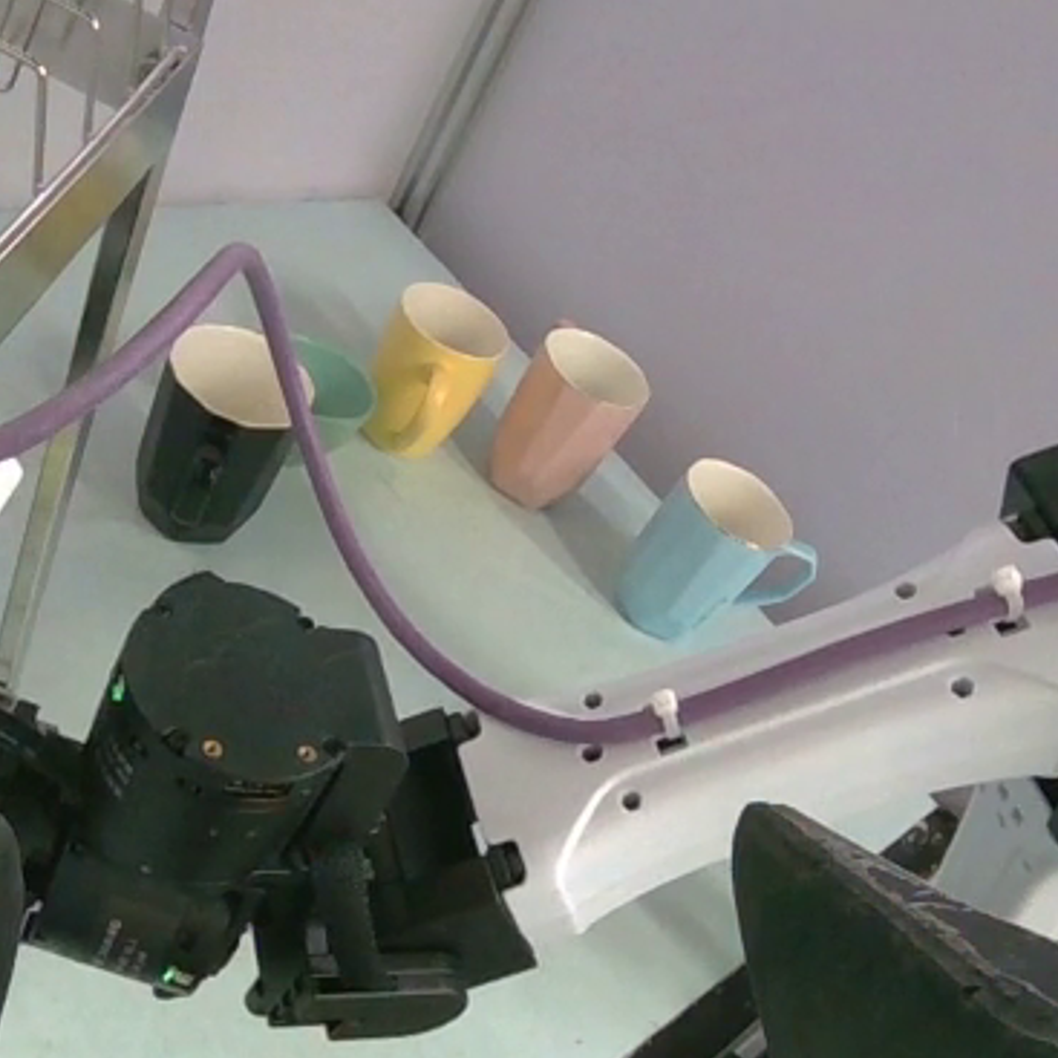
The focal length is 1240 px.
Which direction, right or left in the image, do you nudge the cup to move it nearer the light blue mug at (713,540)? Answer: Right.
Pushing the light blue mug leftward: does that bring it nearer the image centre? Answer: Yes.
